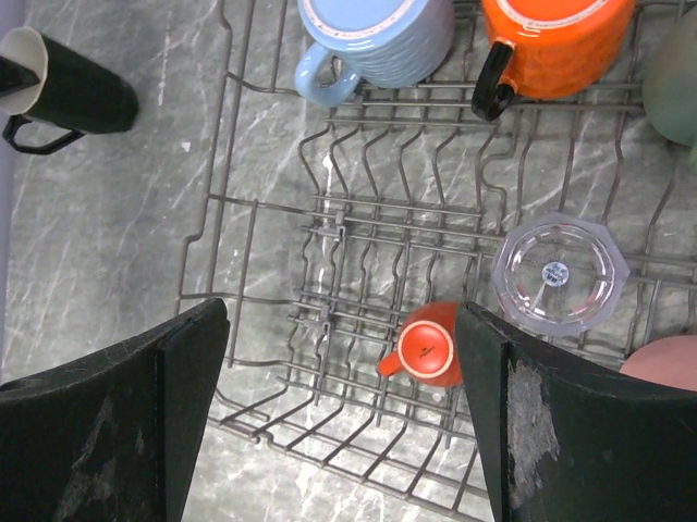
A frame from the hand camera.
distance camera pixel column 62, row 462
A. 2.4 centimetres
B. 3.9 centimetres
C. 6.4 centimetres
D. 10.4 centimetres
C.
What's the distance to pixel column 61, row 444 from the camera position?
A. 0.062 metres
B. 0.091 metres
A.
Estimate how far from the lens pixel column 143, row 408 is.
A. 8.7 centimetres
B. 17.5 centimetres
A.
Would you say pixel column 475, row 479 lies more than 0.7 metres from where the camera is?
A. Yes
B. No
B.
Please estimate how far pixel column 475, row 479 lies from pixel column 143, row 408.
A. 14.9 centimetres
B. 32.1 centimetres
B.
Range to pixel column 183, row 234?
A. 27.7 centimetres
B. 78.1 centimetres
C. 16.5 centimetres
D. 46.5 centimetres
D.
